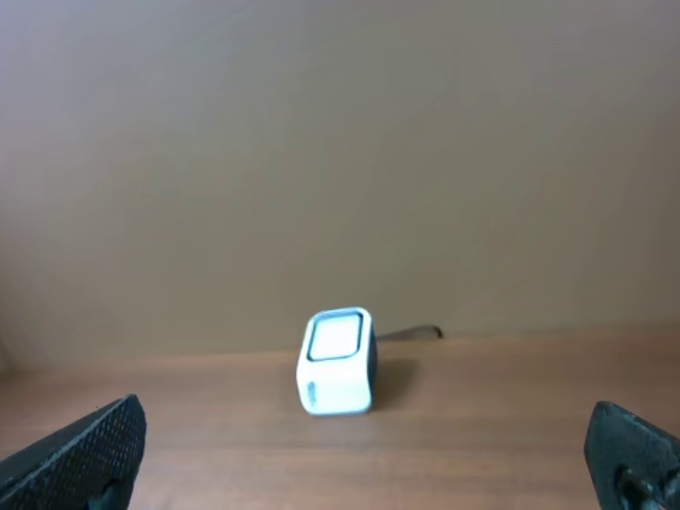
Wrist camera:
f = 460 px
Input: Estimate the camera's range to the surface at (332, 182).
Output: around 64.6 centimeters
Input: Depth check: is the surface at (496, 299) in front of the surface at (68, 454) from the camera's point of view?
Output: no
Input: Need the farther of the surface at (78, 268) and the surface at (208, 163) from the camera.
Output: the surface at (78, 268)
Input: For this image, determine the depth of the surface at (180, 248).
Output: around 76.6 centimeters
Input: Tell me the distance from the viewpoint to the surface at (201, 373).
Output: around 76.1 centimeters
